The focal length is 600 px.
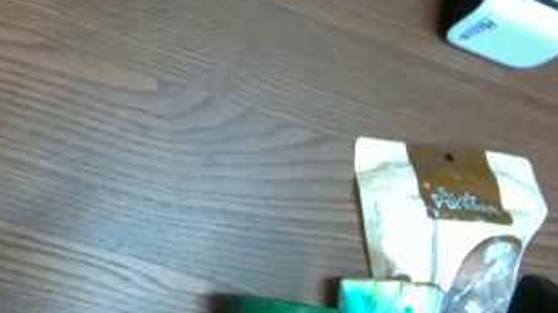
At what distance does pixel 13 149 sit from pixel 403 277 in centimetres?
29.2

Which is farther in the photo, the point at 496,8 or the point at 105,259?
the point at 496,8

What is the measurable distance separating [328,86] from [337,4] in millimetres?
71

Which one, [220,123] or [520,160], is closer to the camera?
[220,123]

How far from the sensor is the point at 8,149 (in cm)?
36.0

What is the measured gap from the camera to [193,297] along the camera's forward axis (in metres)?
0.40

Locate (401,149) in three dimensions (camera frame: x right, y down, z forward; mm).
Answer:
(92, -7, 489)

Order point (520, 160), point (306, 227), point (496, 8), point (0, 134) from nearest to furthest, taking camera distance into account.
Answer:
point (0, 134) → point (306, 227) → point (496, 8) → point (520, 160)

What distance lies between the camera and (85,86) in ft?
1.27

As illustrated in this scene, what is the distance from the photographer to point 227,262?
1.361 feet

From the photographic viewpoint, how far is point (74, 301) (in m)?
0.37

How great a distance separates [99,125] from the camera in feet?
1.27

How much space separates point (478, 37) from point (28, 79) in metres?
0.36

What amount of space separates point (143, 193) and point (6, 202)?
90 mm

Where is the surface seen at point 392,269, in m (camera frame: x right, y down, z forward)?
(0.079, 0.081, 0.466)

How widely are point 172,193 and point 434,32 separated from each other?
0.27 meters

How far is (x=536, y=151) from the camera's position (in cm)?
54.8

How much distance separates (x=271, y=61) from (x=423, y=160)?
0.14m

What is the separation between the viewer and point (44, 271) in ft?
1.18

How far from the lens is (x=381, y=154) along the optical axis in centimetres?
48.0

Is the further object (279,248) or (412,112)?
(412,112)

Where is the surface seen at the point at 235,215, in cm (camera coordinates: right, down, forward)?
(-3.2, 4.0, 42.2)

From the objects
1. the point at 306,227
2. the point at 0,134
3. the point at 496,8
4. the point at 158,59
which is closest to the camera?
the point at 0,134
